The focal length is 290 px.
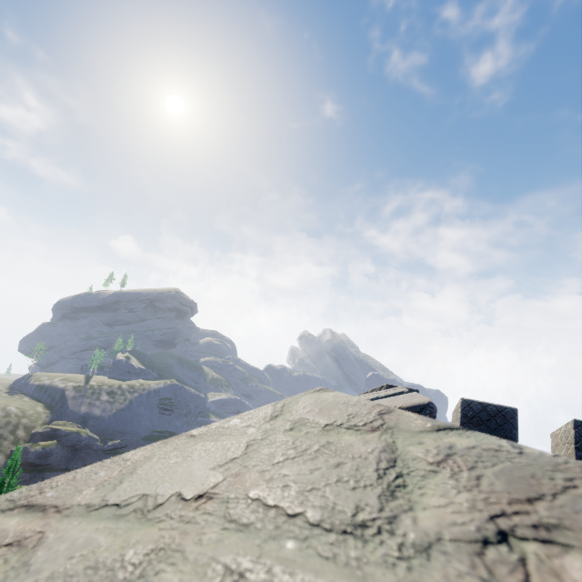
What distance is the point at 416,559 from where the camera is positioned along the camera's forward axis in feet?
0.82

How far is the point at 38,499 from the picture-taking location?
483 mm

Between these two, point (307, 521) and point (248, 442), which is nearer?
point (307, 521)

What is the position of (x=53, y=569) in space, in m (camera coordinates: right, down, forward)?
(-0.26, 0.31, 0.32)

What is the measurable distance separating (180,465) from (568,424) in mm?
10634

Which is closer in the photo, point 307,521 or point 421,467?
point 307,521

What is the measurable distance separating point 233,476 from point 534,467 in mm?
390

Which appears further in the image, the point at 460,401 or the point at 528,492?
the point at 460,401

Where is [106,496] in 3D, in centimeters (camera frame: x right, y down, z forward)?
(-28, 32, 45)

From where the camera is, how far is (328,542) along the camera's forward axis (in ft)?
0.94

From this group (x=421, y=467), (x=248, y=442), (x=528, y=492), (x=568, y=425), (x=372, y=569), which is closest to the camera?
(x=372, y=569)

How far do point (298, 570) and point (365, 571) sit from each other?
2.3 inches

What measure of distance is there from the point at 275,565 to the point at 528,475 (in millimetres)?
289

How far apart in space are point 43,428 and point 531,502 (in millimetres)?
106851

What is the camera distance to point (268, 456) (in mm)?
479

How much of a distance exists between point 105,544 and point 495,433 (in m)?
9.99

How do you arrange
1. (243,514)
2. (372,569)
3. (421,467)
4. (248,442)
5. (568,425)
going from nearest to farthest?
(372,569), (243,514), (421,467), (248,442), (568,425)

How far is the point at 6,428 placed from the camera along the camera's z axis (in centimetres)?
7444

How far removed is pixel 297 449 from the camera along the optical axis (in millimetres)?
485

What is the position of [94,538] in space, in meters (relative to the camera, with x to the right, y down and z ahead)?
(-0.24, 0.30, 0.36)

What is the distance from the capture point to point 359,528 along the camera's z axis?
11.6 inches

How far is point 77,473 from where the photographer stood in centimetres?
56

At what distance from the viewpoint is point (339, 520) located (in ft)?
1.02
